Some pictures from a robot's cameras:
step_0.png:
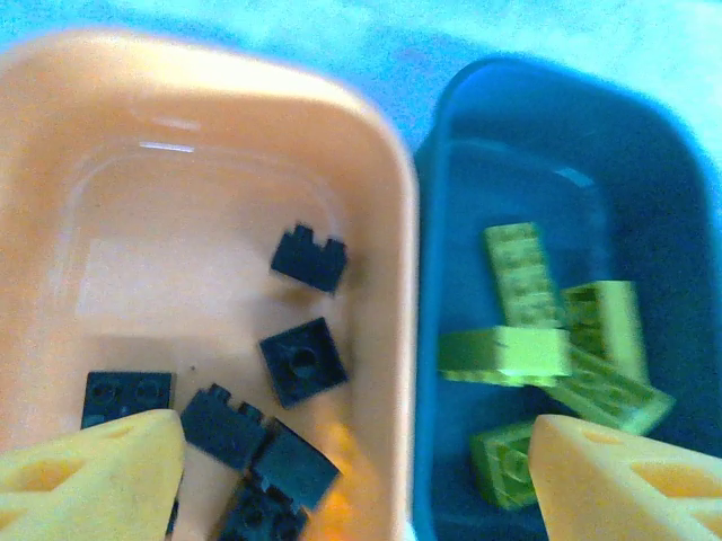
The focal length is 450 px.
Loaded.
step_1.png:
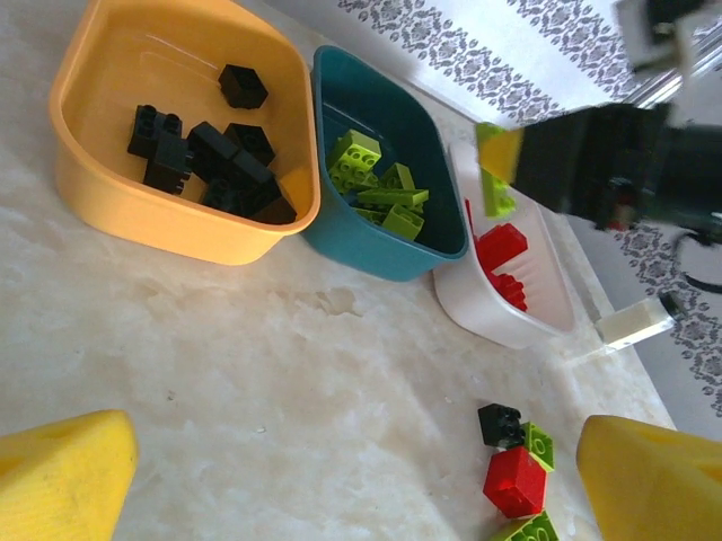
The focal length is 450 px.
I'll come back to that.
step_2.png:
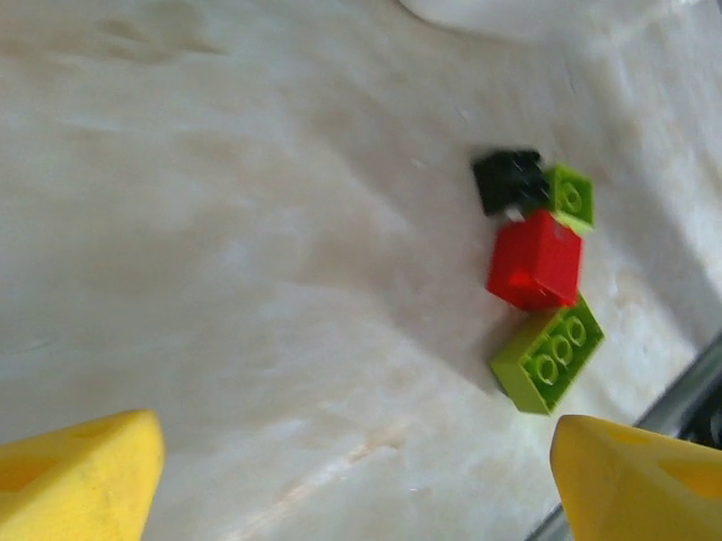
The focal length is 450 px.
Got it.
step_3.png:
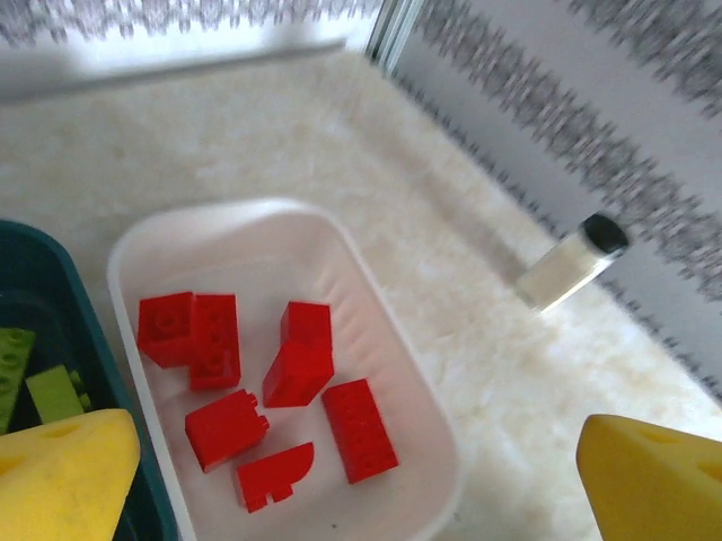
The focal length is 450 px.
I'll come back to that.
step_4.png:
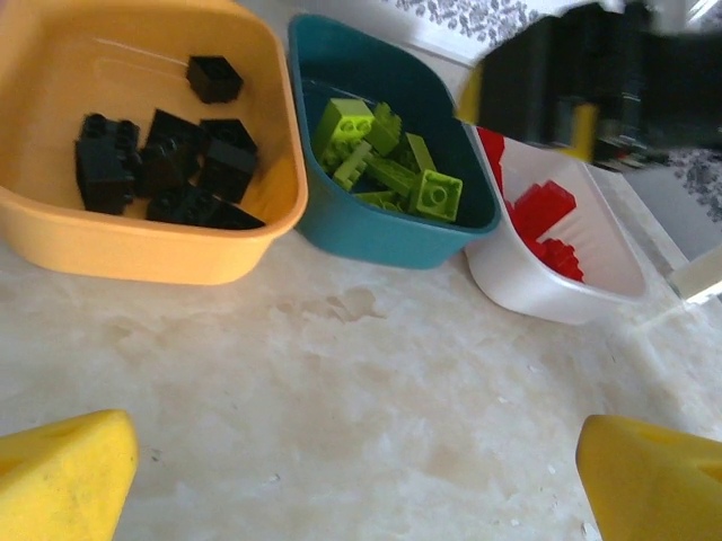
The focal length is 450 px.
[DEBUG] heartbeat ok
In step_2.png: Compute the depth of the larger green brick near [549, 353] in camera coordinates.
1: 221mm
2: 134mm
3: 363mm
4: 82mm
1
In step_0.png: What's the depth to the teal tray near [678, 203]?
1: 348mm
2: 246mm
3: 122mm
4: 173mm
2
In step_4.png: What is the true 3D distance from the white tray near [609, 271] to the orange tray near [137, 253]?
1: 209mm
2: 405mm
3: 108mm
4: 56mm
2
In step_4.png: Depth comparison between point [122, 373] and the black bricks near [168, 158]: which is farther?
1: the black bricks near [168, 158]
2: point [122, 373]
1
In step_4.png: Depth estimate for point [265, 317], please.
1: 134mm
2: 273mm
2
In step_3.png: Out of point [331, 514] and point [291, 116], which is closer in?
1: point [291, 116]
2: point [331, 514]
2
